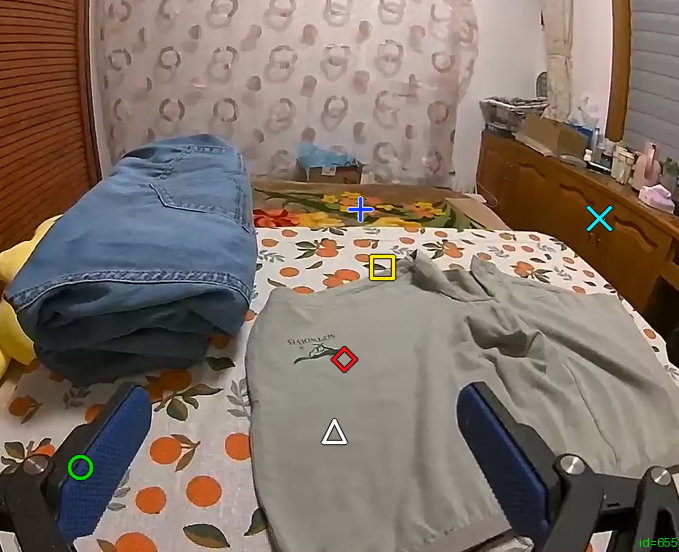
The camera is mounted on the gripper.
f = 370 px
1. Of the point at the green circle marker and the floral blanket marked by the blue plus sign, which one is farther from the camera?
the floral blanket marked by the blue plus sign
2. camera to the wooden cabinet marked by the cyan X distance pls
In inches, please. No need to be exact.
around 49 inches
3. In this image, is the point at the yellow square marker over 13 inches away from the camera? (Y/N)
Y
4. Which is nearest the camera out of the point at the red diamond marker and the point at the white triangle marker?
the point at the white triangle marker
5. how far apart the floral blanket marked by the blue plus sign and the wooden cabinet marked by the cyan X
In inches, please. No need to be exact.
around 41 inches
